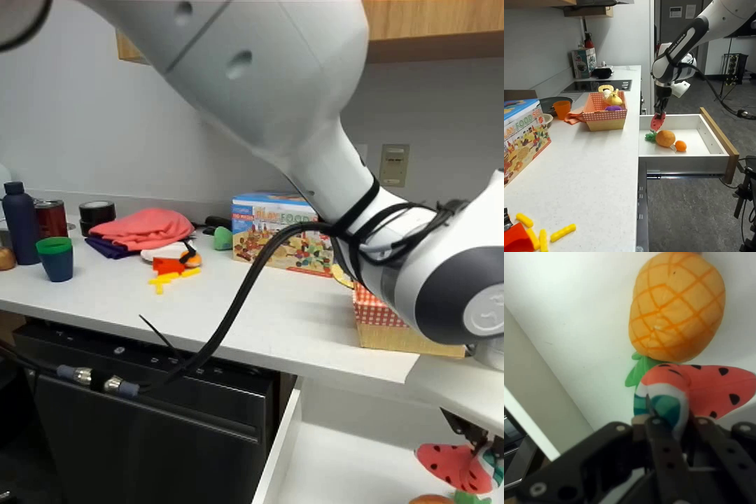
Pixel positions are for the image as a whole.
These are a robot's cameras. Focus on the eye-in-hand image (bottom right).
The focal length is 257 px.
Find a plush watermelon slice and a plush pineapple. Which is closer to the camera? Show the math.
Plush watermelon slice: at (723, 389), depth ~ 16.8 cm
Plush pineapple: at (677, 308), depth ~ 20.7 cm
Depths: 16.8 < 20.7
Closer: plush watermelon slice
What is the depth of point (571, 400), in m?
0.322
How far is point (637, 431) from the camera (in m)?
0.128
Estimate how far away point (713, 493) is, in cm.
8.5
